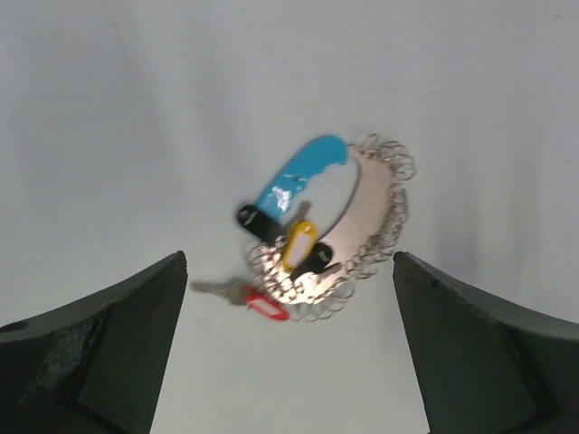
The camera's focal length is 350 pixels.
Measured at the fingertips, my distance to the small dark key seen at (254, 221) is 151 millimeters.
